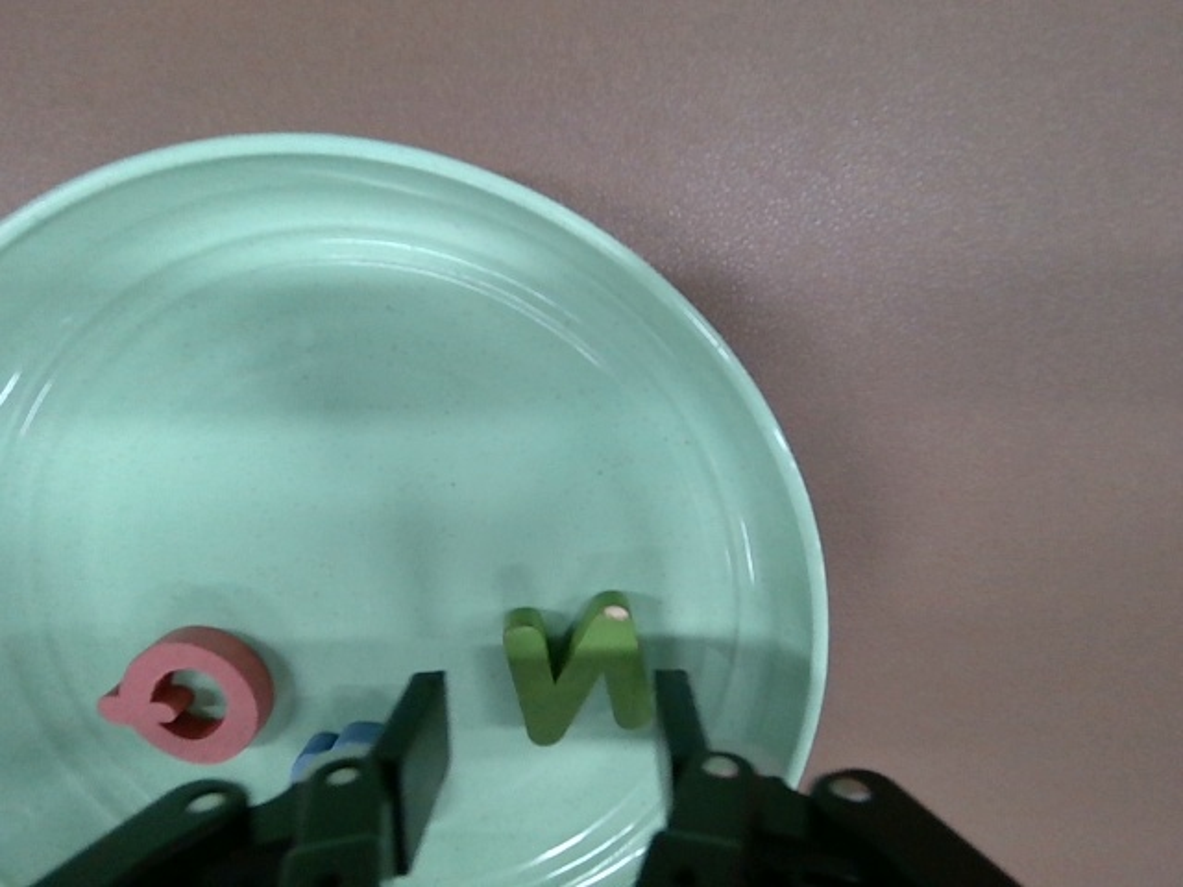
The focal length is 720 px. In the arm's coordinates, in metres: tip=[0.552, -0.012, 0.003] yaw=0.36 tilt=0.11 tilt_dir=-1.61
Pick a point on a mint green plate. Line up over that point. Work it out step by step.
Mint green plate: at (346, 401)
Spot straight below the gripper: (548, 706)
Offset right in the image ~ -0.042 m
Offset up in the image ~ 0.070 m
Image right, in the arm's axes = (cos(yaw), sin(yaw)) = (cos(0.36), sin(0.36)) = (0.936, 0.352)
Image up, in the arm's axes = (-sin(yaw), cos(yaw)) = (-0.352, 0.936)
Move = offset right * image right + offset up * image up = -0.042 * (0.936, 0.352) + 0.070 * (-0.352, 0.936) = (-0.064, 0.051) m
Target = tip + move = (0.552, -0.012) + (-0.064, 0.051) = (0.488, 0.039) m
Distance to move = sqrt((-0.064)**2 + 0.051**2) = 0.082 m
Lined up already (within 0.02 m)? 0.082 >= 0.02, so no
